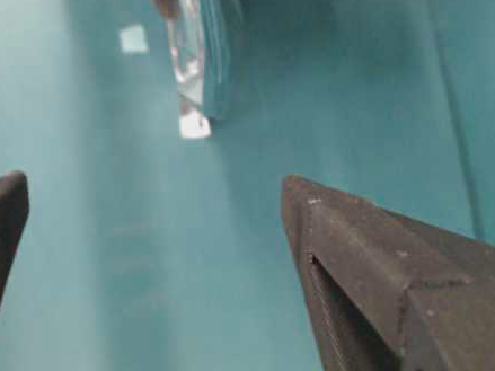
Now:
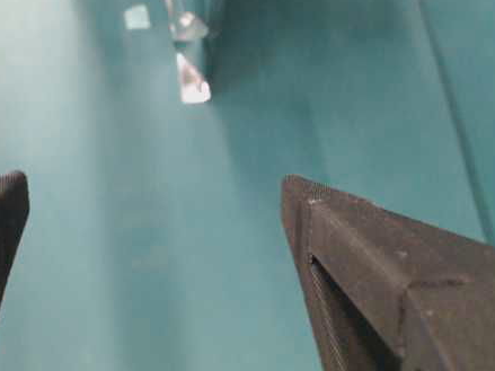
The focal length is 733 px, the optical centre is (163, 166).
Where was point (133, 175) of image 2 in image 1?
[126, 210]
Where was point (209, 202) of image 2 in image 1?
[205, 242]
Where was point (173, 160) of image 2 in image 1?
[168, 196]
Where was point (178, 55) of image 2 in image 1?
[178, 87]
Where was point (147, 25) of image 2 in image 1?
[145, 49]
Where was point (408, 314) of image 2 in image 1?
on the gripper
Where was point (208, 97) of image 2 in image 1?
[207, 133]
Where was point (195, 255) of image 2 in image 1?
[189, 298]
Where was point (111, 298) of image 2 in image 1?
[100, 340]
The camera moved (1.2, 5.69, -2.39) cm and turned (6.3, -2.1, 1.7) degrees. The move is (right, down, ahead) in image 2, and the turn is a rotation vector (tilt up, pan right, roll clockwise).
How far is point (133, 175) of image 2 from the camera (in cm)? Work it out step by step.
In image 1: (126, 210)
Lens distortion: small
With the camera's turn undone = (126, 210) rotated by (-6.3, 2.1, -1.7) degrees = (155, 292)
Disparity in y = 292 − 175 = 117 px
Pixels from centre = 292 − 166 = 126 px
Depth = (focal length × move down − pixels from centre × move ahead) ÷ disparity = (733 × 5.69 − 126 × (-2.39)) ÷ 117 = (4170.77 − (-301.14)) ÷ 117 = 4471.91 ÷ 117 = 38.2 cm
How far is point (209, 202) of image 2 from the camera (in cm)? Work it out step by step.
In image 1: (205, 242)
Lens distortion: small
With the camera's turn undone = (205, 242) rotated by (-6.3, 2.1, -1.7) degrees = (237, 323)
Disparity in y = 323 − 202 = 121 px
Pixels from centre = 323 − 166 = 157 px
Depth = (focal length × move down − pixels from centre × move ahead) ÷ disparity = (733 × 5.69 − 157 × (-2.39)) ÷ 121 = (4170.77 − (-375.23)) ÷ 121 = 4546 ÷ 121 = 37.6 cm
